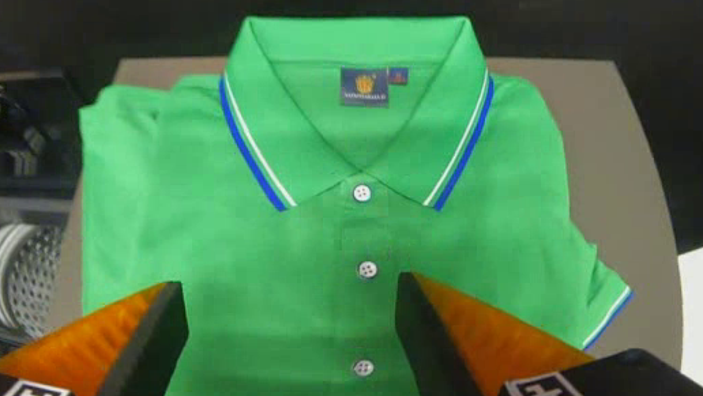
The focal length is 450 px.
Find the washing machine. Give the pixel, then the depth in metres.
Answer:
(0, 263), 0.427 metres

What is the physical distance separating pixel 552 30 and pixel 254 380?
2.688 ft

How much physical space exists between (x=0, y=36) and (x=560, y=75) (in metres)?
0.939

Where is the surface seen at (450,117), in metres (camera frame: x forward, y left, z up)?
(0.266, -0.062, 0.054)

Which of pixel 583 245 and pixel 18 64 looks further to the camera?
pixel 18 64

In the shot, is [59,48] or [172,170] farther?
[59,48]

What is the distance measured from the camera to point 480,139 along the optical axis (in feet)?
0.902

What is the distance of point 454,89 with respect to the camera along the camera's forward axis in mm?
273

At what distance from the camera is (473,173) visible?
26.4cm

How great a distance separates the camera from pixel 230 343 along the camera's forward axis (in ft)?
0.681

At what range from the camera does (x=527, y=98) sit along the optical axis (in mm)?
297

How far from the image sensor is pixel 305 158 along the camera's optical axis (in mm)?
248

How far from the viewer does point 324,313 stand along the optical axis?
0.716 feet

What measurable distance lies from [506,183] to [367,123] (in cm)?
9.7

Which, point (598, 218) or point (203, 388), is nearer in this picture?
point (203, 388)

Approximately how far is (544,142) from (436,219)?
0.107m

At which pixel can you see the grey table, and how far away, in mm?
[620, 153], 303 mm

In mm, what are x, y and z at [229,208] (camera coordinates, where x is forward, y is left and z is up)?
(238, 66, -8)

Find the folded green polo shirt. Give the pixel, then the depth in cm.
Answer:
(307,263), 22.9 cm

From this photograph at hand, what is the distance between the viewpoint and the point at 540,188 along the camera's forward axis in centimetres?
26.9
